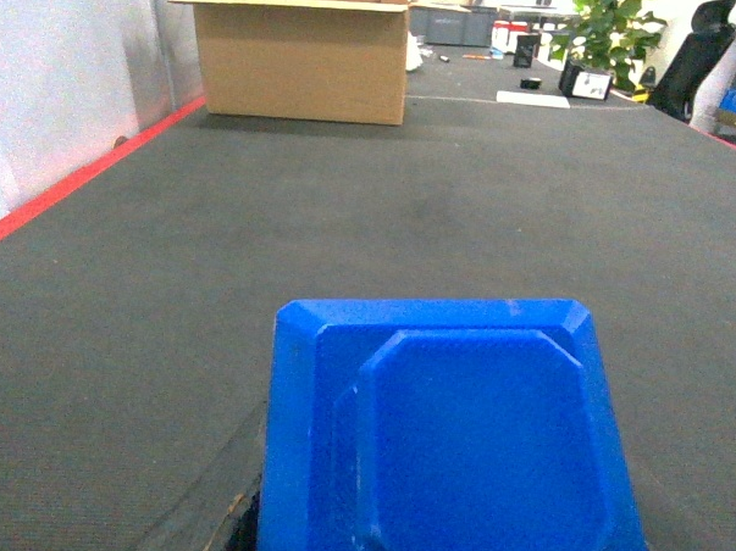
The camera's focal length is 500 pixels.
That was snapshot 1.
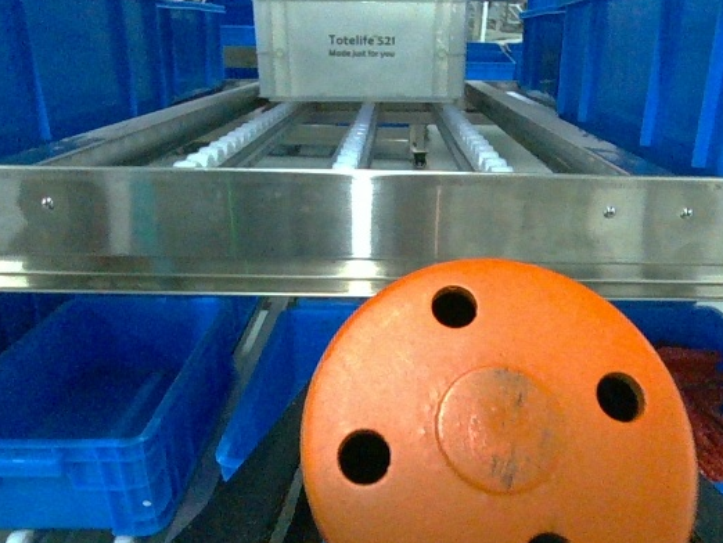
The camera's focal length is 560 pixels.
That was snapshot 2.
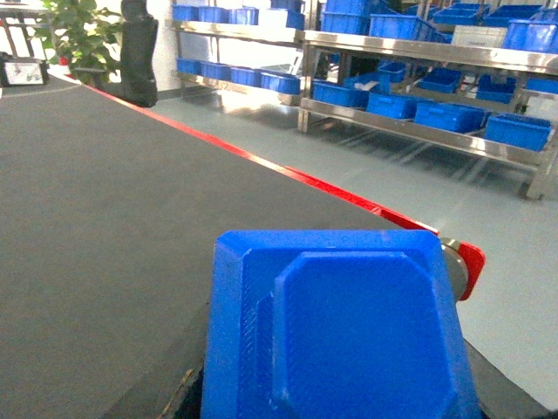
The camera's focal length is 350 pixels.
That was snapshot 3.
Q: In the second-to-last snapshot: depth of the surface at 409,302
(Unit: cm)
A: Close to 6.9 centimeters.
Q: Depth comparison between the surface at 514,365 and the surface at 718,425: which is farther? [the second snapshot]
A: The surface at 718,425 is further.
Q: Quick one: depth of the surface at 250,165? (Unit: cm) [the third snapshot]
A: Depth: 73.5 centimeters.
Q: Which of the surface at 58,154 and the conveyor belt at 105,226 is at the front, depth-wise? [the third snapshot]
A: The conveyor belt at 105,226, by the look of it.
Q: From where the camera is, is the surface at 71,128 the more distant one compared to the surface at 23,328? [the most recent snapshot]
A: Yes
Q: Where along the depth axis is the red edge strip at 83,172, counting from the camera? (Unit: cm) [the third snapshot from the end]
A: The red edge strip at 83,172 sits about 83.8 centimeters away.
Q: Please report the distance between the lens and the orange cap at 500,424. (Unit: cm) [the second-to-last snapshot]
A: It's roughly 6.4 centimeters from the lens.
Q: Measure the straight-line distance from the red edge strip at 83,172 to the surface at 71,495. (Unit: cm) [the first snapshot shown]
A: 67.5 centimeters or so.
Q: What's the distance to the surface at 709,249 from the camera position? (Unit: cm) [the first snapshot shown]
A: Somewhere near 66.4 centimeters.
